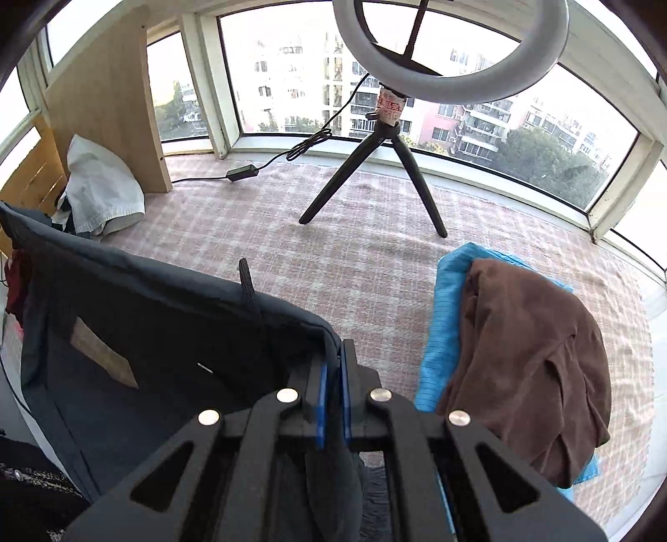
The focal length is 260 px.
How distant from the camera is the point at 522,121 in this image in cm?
28.0

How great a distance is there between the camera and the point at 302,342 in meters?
0.11

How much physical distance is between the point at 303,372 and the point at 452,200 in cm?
38.2

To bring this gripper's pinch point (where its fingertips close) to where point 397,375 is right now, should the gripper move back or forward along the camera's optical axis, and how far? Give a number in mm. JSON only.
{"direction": "forward", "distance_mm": 120}

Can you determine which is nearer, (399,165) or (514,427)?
(514,427)

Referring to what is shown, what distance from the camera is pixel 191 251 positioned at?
330mm

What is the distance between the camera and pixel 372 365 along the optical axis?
10.05 inches

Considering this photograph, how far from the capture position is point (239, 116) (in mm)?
397

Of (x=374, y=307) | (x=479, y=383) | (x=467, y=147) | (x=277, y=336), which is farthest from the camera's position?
(x=467, y=147)

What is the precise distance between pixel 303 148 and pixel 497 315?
0.29 meters

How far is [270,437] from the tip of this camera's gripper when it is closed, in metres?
0.07

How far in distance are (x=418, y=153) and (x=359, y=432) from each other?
1.494 ft

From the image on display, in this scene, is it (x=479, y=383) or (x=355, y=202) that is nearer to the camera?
(x=479, y=383)

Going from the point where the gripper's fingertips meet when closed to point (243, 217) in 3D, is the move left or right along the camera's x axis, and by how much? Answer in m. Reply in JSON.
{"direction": "left", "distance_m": 0.133}

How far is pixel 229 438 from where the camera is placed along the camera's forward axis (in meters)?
0.06

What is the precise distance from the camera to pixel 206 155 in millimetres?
448

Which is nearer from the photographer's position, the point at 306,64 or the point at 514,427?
the point at 514,427

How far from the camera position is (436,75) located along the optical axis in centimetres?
15.5

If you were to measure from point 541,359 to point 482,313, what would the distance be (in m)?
0.07

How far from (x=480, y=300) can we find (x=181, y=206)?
45.3cm

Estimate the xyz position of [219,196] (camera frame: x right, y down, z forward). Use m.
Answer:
(-0.188, -0.137, 0.383)

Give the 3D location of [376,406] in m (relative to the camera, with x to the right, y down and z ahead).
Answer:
(0.013, 0.038, 0.070)

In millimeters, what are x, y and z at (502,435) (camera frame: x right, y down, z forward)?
(115, 106, 122)

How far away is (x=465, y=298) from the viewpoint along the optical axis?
0.693ft

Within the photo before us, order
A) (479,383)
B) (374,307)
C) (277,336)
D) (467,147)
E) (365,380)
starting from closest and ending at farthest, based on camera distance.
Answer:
(365,380) < (277,336) < (479,383) < (374,307) < (467,147)

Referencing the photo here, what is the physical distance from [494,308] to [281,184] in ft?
1.14

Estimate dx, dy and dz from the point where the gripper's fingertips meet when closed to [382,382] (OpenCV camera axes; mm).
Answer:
(50, 70, 116)
